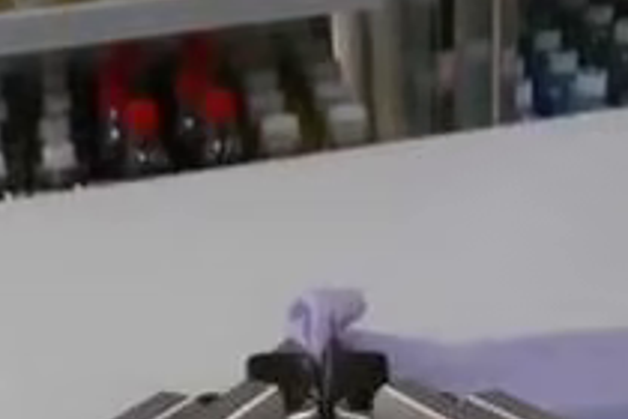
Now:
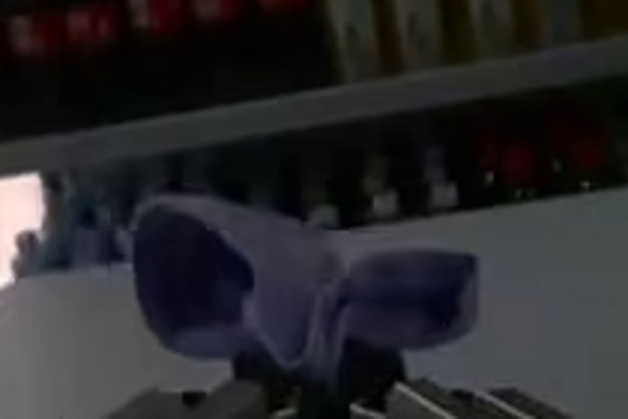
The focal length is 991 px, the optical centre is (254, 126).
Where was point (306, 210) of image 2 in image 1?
out of view
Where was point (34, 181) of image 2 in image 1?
out of view
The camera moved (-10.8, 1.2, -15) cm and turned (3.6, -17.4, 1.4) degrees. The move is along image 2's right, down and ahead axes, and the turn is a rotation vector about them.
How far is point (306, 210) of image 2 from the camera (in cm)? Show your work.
In image 1: out of view, so can't triangulate
Depth ≈ 118.2 cm
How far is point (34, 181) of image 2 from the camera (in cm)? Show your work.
In image 1: out of view, so can't triangulate
Depth ≈ 145.5 cm
